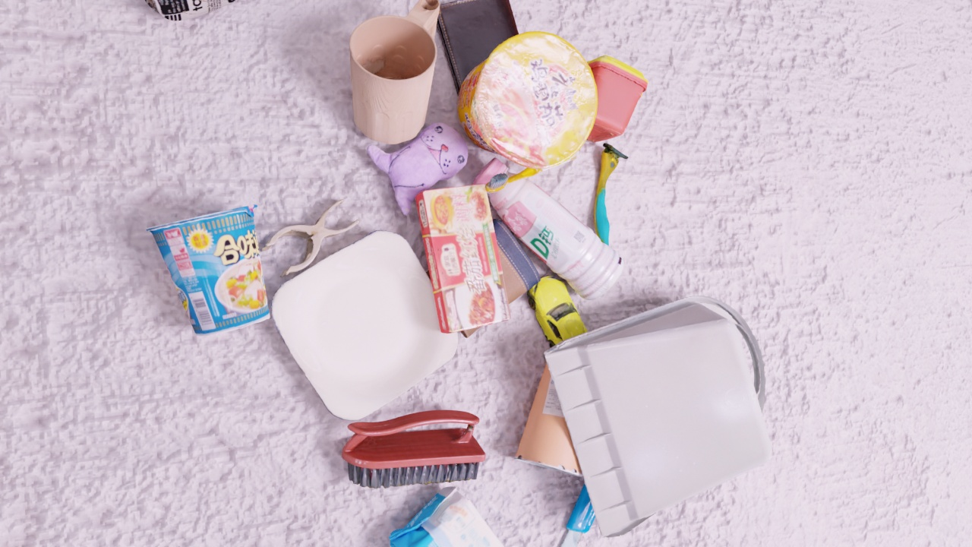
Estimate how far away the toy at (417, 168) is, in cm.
76.6
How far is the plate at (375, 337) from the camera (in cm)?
73.3
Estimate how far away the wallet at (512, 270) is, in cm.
78.8
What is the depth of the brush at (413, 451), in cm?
72.7
